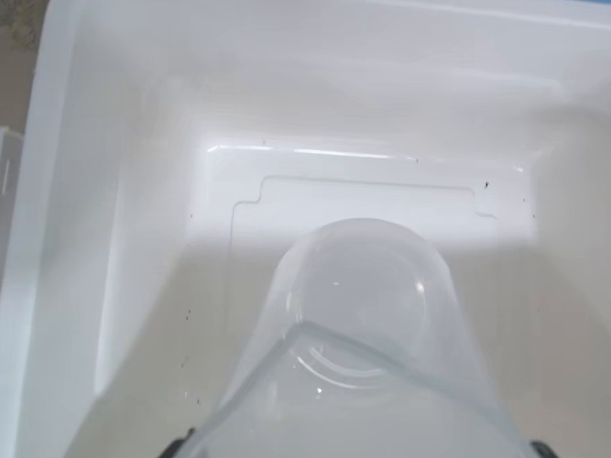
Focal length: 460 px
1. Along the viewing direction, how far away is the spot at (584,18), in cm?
20.3 centimeters.
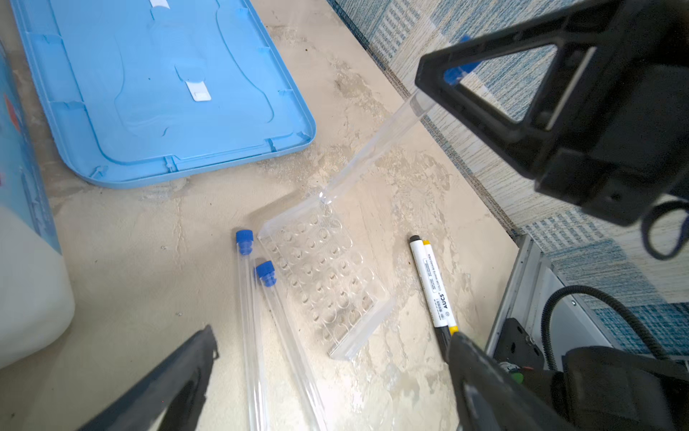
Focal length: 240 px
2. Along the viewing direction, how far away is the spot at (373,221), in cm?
32.2 centimeters.
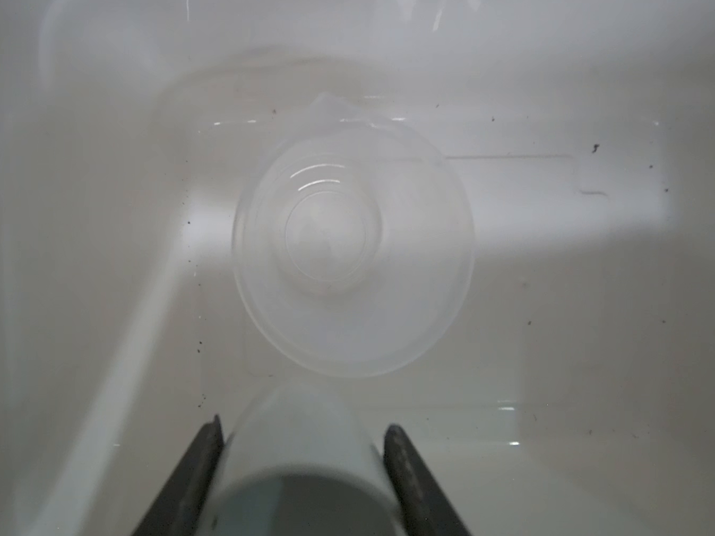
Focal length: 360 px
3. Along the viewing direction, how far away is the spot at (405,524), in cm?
6.9 centimeters.
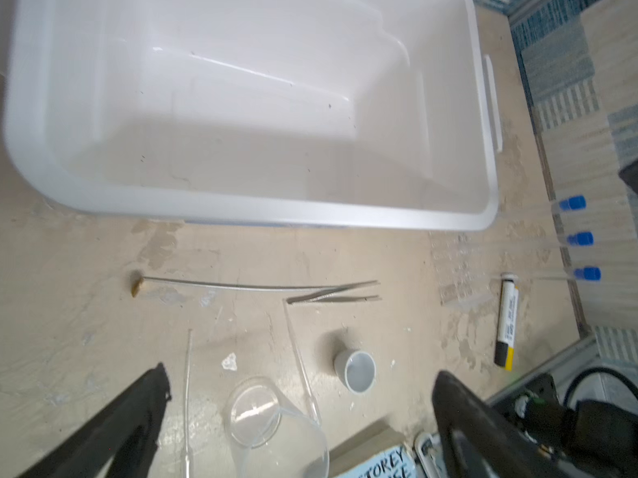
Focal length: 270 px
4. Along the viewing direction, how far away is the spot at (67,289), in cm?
23.3 centimeters.
